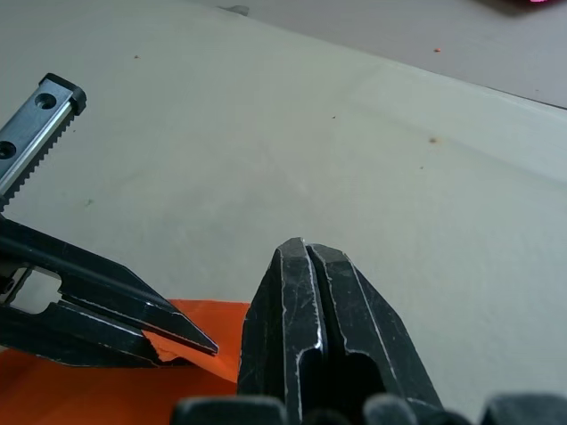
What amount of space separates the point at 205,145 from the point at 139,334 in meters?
0.111

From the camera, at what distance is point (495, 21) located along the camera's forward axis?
0.228 meters

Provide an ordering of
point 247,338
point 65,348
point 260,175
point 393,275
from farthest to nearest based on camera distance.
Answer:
1. point 260,175
2. point 393,275
3. point 65,348
4. point 247,338

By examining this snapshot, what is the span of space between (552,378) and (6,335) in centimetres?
16.6

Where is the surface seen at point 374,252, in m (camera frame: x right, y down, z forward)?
(0.037, 0.016, 0.143)

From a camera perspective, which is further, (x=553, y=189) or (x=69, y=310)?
(x=553, y=189)

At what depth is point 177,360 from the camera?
11.3 centimetres

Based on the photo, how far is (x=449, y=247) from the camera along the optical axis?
139 millimetres

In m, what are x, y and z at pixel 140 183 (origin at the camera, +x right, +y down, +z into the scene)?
(-0.073, -0.015, 0.177)

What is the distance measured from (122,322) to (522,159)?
0.182m

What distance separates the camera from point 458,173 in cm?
16.2

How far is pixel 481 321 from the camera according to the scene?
120 millimetres

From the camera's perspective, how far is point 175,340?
0.113 metres

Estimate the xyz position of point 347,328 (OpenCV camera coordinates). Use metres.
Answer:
(0.011, 0.021, 0.062)

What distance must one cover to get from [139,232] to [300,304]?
0.117 m

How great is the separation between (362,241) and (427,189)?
0.137 ft

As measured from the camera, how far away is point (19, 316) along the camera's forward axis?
0.337 feet

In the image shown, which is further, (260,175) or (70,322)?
(260,175)

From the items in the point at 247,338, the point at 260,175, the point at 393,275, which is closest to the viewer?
the point at 247,338

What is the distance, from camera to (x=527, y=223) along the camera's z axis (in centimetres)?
14.2

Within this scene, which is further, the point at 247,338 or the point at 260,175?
the point at 260,175

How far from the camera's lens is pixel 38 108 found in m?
0.108

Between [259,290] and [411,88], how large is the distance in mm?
174
